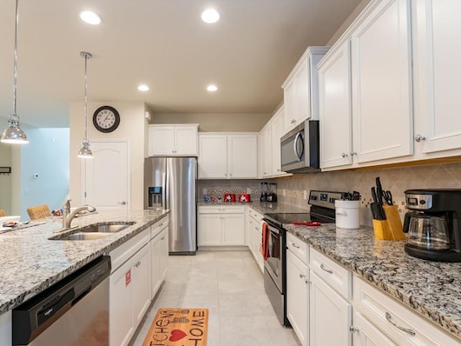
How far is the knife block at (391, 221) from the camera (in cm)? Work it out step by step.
Opposite edges: (388, 205), (388, 240)
Actual size: about 20.5 cm
Size in the image = 240 - 205 = 35 px
Focal length: about 240 px
Depth = focal length * actual size / size in the image = 240 * 20.5 / 35 = 140.6 cm
